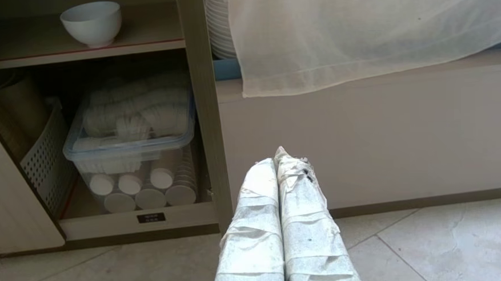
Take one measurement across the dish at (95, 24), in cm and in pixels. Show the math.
True size ≈ 10.6 cm
Edge pixels: (65, 29), (121, 21)
Size in the image = √((121 − 65)² + (29 − 21)²) = 57 px
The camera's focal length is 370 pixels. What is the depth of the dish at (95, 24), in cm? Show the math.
Distance = focal length × true size ÷ size in the image = 370 × 10.6 ÷ 57 = 68.8 cm
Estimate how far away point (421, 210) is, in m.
1.035
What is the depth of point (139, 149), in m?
0.833
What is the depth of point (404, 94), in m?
0.790
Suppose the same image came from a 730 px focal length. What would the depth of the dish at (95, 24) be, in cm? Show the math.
Distance = focal length × true size ÷ size in the image = 730 × 10.6 ÷ 57 = 135.8 cm
